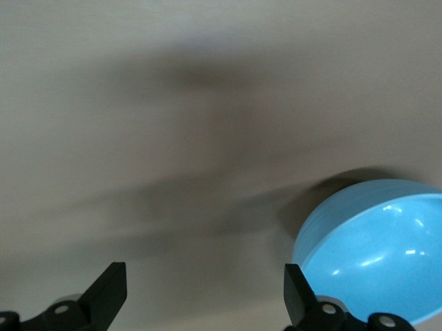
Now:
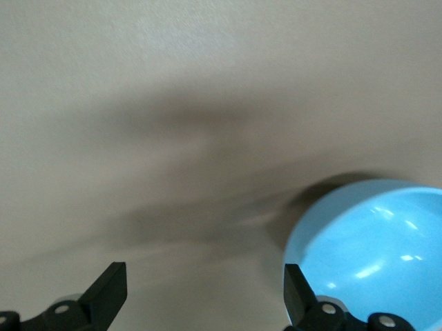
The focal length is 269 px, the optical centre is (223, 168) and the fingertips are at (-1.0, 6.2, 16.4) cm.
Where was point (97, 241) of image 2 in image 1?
[104, 212]
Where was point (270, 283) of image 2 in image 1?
[278, 263]
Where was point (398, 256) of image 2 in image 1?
[402, 250]
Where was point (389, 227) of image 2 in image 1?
[398, 223]
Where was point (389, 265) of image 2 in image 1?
[393, 257]
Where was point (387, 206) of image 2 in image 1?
[398, 205]
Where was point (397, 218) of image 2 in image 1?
[406, 216]
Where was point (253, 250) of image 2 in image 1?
[263, 231]
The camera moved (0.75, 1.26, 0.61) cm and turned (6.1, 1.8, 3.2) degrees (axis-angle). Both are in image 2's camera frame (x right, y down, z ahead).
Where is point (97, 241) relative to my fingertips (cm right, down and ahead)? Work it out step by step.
Match in image 1: (104, 212)
Lens distortion: too large to triangulate
Depth by eye ≈ 19.8 cm
Right of the camera ≈ -9.4 cm
Down from the camera ≈ 5.5 cm
Offset = (right, down, depth) - fingertips = (-9.4, 5.5, 19.8) - (-1.0, 6.2, 16.4) = (-8.4, -0.7, 3.4) cm
Is that point where the fingertips would close? no
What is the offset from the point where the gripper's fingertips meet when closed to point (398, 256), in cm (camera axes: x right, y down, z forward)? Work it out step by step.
Match in image 1: (402, 250)
Lens distortion: small
With the camera's turn undone = (402, 250) rotated by (-6.1, -1.8, -3.2) degrees = (401, 270)
Shift in y = 270 - 256 = 14 px
Pixels from centre = 270 - 168 = 102 px
Depth = (focal length × move down - pixels from centre × move ahead) / shift = (269 × 1.26 - 102 × 0.61) / 14 = (338.94 - 62.22) / 14 = 276.72 / 14 = 19.8 cm
Right of the camera ≈ 13.1 cm
Down from the camera ≈ 6.6 cm
Offset = (right, down, depth) - fingertips = (13.1, 6.6, 19.8) - (-1.0, 6.2, 16.4) = (14.1, 0.4, 3.4) cm
Is that point where the fingertips would close? no
